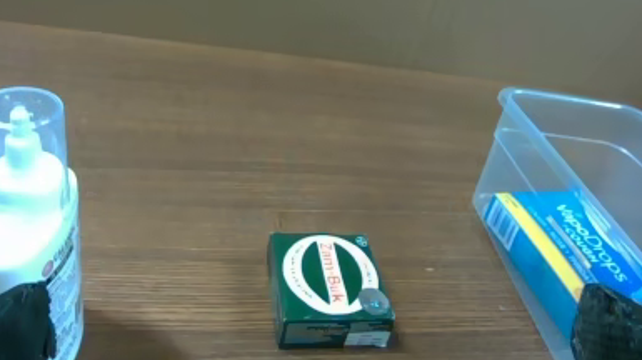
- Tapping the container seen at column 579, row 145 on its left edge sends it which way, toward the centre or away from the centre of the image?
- away from the centre
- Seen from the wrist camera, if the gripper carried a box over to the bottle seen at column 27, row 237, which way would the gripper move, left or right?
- left
